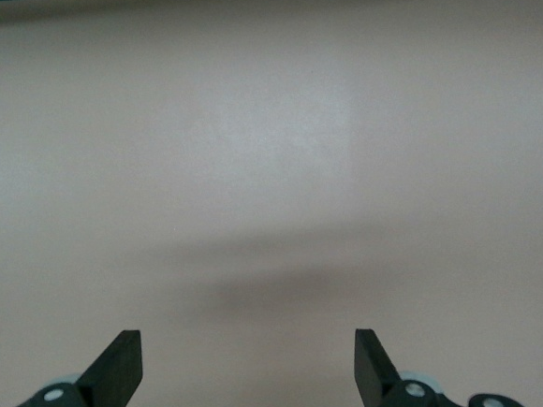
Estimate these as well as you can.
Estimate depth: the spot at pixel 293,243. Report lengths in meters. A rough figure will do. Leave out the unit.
0.55
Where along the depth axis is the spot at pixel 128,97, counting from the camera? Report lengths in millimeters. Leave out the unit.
537
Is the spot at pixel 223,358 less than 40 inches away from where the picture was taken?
yep
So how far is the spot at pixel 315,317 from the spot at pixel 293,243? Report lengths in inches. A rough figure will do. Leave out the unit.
5
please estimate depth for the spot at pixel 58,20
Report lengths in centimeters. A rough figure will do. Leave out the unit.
53
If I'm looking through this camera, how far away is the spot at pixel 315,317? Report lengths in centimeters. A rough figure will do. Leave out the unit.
55
